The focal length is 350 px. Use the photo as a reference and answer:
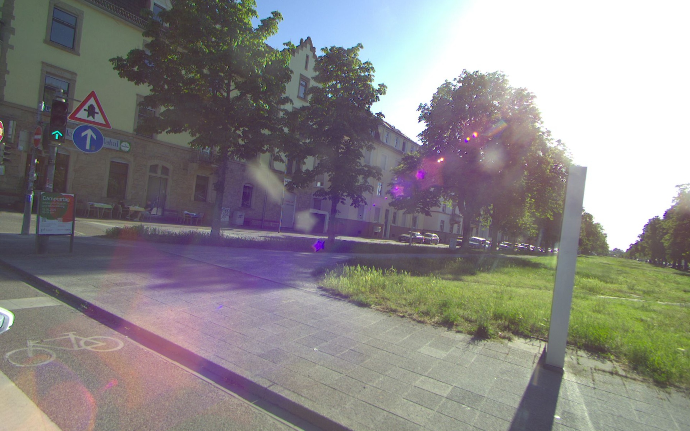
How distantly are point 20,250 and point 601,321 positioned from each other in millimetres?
11875

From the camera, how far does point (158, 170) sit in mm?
23643

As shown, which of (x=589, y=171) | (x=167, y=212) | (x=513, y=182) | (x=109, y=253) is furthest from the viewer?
(x=513, y=182)

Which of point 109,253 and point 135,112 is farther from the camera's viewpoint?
point 135,112

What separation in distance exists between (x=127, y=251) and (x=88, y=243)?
2.26 m

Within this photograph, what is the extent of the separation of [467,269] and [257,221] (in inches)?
822

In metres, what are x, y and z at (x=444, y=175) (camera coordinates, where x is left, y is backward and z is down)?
(-8.52, -30.90, -4.19)

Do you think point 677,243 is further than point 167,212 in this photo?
Yes

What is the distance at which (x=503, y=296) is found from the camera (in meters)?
8.40

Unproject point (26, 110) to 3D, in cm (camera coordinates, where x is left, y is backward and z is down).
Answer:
(1639, -1815, -567)

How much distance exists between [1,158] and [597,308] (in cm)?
2357

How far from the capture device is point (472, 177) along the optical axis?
29.2 meters

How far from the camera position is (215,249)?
1161cm

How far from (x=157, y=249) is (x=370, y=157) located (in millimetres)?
35305

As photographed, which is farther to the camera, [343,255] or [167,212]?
[167,212]

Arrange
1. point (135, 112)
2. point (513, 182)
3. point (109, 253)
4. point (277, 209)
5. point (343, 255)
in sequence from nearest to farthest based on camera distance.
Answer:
point (109, 253) < point (343, 255) < point (135, 112) < point (513, 182) < point (277, 209)

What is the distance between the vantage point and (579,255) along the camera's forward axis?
4.13m

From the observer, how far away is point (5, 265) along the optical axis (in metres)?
6.29

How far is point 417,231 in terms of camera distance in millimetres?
54858

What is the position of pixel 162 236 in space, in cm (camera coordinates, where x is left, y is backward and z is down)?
(674, -1301, 41)

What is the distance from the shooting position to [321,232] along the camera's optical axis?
3826cm

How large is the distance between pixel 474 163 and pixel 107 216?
26.3 meters

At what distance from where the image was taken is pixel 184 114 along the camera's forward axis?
10.5 m
